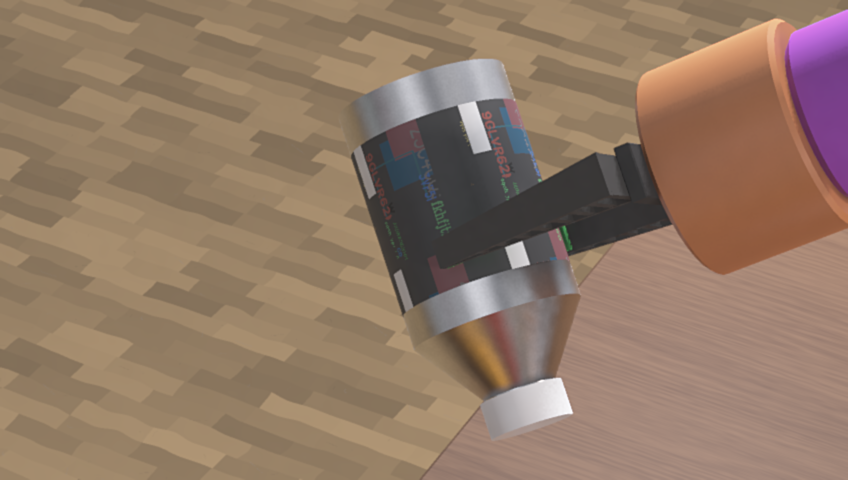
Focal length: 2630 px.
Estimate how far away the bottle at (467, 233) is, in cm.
91.4
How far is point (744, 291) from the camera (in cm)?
113.4
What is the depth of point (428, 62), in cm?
246.8
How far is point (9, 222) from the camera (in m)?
2.26
